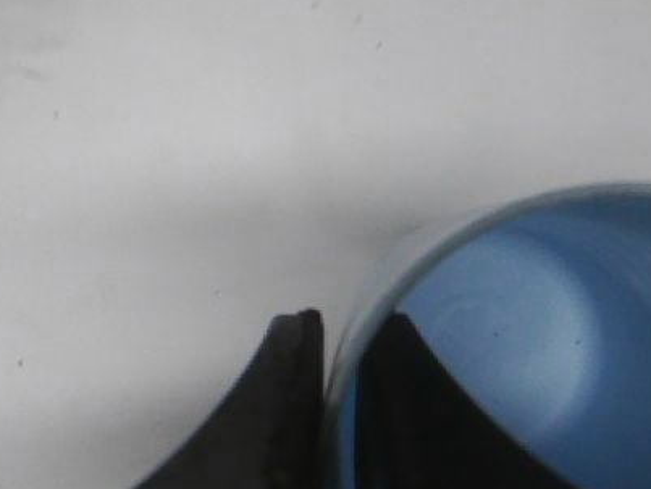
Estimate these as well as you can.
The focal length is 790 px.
The camera sees the spot at pixel (222, 184) at a depth of 21.8 centimetres.
Straight-line distance, the spot at pixel (506, 259) to the spot at pixel (83, 78): 12.2 centimetres.
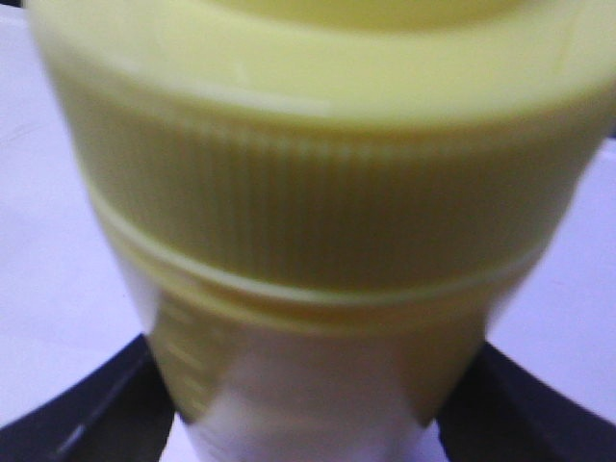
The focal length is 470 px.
The camera sees the spot at pixel (245, 251) at a depth of 7.5 centimetres.
Straight-line distance, the spot at pixel (379, 233) to the spot at pixel (246, 257): 2.4 centimetres.
